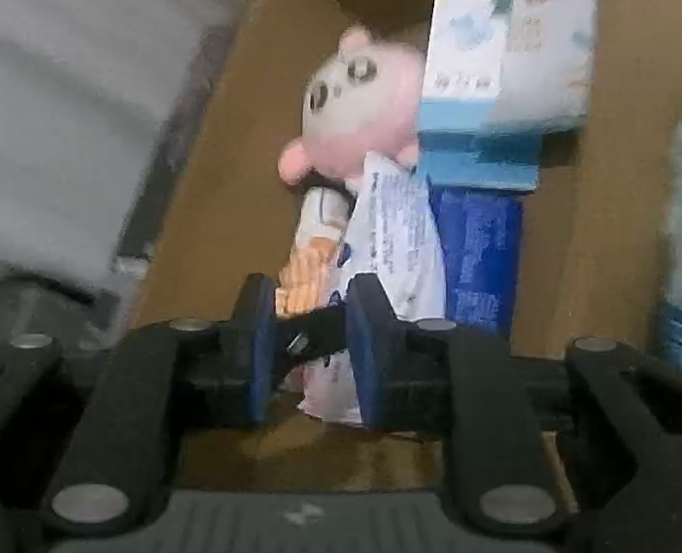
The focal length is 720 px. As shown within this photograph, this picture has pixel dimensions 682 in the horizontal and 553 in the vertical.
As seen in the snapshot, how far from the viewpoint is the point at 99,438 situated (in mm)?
71

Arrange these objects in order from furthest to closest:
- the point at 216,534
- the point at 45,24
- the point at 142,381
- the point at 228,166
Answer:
the point at 45,24
the point at 228,166
the point at 142,381
the point at 216,534

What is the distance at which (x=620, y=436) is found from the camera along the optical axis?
7.1 cm

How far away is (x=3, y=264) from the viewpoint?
1.308m

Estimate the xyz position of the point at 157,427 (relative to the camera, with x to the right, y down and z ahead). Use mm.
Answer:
(-19, 16, 74)

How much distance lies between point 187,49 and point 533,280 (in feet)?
4.583

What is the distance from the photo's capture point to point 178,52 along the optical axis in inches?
61.61

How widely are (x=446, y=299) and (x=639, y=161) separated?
13.3cm

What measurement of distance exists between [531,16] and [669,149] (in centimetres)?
13.0

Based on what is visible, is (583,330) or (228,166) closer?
(583,330)

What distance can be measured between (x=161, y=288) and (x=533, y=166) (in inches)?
8.92

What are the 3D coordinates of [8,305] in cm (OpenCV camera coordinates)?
(-61.9, 7.5, 127.7)

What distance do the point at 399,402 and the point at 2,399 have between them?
0.169 ft

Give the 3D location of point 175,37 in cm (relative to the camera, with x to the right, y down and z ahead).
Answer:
(-37.7, -53.6, 156.2)

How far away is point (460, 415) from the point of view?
7.9 centimetres

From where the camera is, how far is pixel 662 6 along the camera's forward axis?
0.911 feet

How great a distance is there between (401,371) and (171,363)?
31mm

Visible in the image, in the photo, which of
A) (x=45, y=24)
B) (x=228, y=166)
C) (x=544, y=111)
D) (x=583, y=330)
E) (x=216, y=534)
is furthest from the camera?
(x=45, y=24)

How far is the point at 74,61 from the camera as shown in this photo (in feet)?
4.564

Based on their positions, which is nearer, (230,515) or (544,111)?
(230,515)

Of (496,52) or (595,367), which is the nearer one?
(595,367)

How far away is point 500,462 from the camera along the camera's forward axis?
0.069m

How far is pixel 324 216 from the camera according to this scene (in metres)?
0.467
